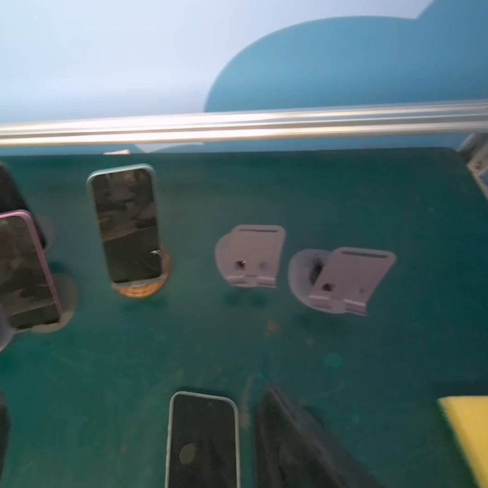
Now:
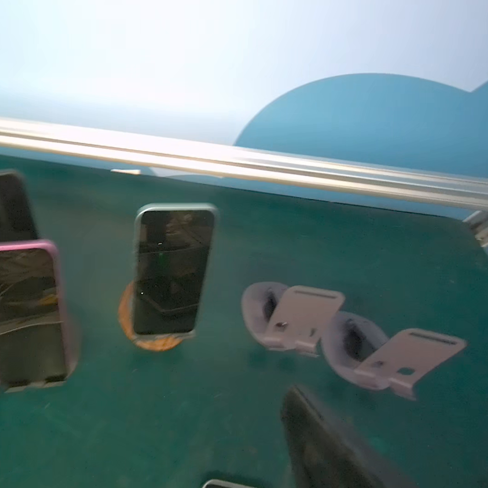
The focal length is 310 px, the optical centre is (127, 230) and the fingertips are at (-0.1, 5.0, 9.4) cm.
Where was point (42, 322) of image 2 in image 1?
[30, 274]
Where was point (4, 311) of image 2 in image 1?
[2, 269]
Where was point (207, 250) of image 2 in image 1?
[153, 203]
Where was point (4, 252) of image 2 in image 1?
out of view
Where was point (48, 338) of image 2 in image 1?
[38, 288]
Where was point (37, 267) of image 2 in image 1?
[18, 232]
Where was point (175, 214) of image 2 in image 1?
[117, 175]
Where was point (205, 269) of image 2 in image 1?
[156, 220]
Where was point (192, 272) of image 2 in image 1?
[145, 223]
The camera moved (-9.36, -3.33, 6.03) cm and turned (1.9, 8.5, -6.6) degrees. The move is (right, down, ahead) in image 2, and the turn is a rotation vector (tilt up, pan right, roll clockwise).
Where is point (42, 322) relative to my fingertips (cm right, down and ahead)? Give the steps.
In image 1: (30, 274)
Lens distortion: small
With the camera's turn undone = (30, 274) rotated by (-1.9, -8.5, 6.6) degrees = (-29, 273)
Parallax in x = -29 − 42 = -71 px
Pixels from centre = -29 − 127 = -156 px
Depth = (focal length × move right − pixels from centre × move ahead) / parallax = (310 × (-9.36) − (-156) × 6.03) / (-71) = (-2901.6 − (-940.68)) / (-71) = -1960.92 / (-71) = 27.6 cm
Right of the camera ≈ -7.7 cm
Down from the camera ≈ 7.6 cm
From the fingertips = (right, down, depth) − fingertips = (-7.7, 7.6, 27.6) − (-0.1, 5.0, 9.4) = (-7.6, 2.6, 18.2) cm
If I closed now, would that point be between the fingertips? no
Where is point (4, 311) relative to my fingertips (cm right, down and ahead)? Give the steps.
In image 1: (2, 269)
Lens distortion: small
With the camera's turn undone = (2, 269) rotated by (-1.9, -8.5, 6.6) degrees = (-61, 264)
Parallax in x = -61 − 4 = -65 px
Pixels from centre = -61 − 127 = -188 px
Depth = (focal length × move right − pixels from centre × move ahead) / parallax = (310 × (-9.36) − (-188) × 6.03) / (-65) = (-2901.6 − (-1133.64)) / (-65) = -1767.96 / (-65) = 27.2 cm
Right of the camera ≈ -10.8 cm
Down from the camera ≈ 6.7 cm
From the fingertips = (right, down, depth) − fingertips = (-10.8, 6.7, 27.2) − (-0.1, 5.0, 9.4) = (-10.7, 1.7, 17.8) cm
If I closed now, would that point be between the fingertips? no
